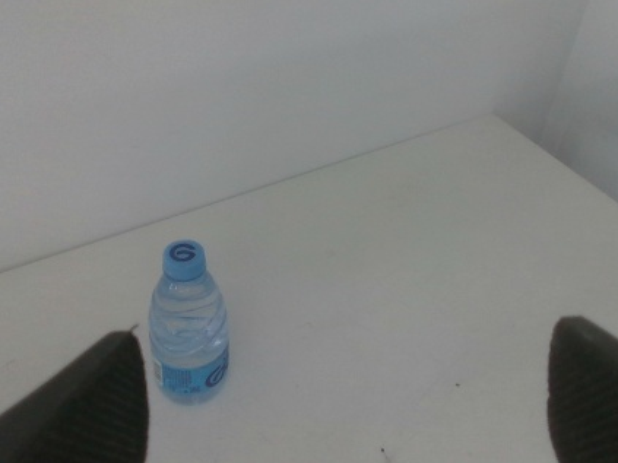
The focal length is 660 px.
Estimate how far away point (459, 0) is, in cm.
81.5
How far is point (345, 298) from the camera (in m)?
0.691
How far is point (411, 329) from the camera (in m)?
0.664
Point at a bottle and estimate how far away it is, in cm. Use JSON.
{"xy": [189, 333], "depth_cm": 52.9}
